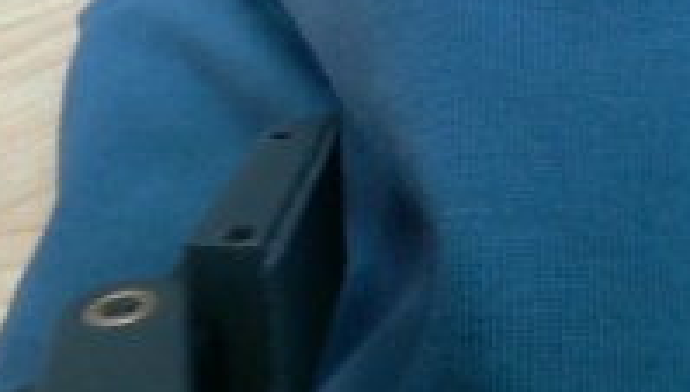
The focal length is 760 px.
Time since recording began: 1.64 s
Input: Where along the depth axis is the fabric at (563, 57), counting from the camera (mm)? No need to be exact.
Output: 66
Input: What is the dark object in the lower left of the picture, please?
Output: Part of a black gripper
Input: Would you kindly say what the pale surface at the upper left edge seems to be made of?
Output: It seems to be made of light wood or a wood-look material.
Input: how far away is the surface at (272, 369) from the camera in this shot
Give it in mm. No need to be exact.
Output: 78
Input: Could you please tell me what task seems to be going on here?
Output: The gripper seems to be handling or folding a piece of blue cloth.
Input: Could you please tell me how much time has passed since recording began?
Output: 1.64 seconds have passed since recording began.
